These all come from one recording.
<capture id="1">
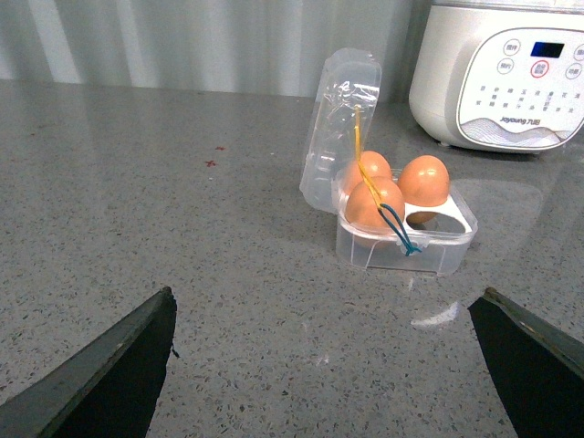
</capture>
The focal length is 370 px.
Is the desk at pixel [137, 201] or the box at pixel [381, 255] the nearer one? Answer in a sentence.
Of the desk at pixel [137, 201] and the box at pixel [381, 255], nearest the camera position is the box.

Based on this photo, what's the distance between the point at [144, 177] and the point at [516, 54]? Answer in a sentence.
The distance separating the point at [144, 177] and the point at [516, 54] is roughly 0.426 m.

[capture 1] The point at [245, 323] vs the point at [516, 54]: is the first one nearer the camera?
yep

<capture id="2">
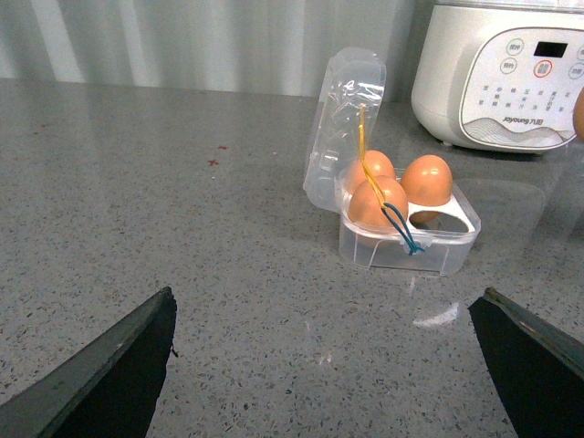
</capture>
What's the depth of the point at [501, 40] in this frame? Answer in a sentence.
Looking through the camera, the point at [501, 40] is about 0.396 m away.

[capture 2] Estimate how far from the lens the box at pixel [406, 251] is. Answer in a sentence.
The photo places the box at pixel [406, 251] at a depth of 0.252 m.

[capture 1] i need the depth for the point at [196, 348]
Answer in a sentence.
Along the camera's viewing axis, the point at [196, 348] is 0.203 m out.

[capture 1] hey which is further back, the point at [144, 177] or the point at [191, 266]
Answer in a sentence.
Between the point at [144, 177] and the point at [191, 266], the more distant from the lens is the point at [144, 177].

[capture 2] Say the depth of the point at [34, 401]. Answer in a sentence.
The point at [34, 401] is at a depth of 0.060 m.

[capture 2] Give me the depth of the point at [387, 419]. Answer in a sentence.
The distance between the camera and the point at [387, 419] comes out to 0.173 m.

